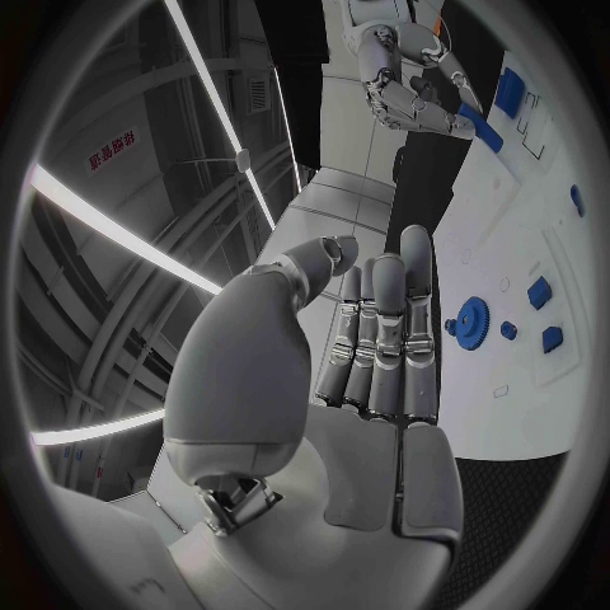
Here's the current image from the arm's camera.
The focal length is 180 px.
Looking at the point at (362,164) and the point at (455,295), the one further back is the point at (362,164).
From where the picture was taken, the point at (459,339) is about 0.2 meters away.
distance from the point at (455,295) to the point at (362,164) is roughly 2.1 meters
Seen from the camera, the point at (215,135) lies at a depth of 2.0 meters.
Looking at the point at (163,360) and the point at (444,245), the one further back is the point at (163,360).
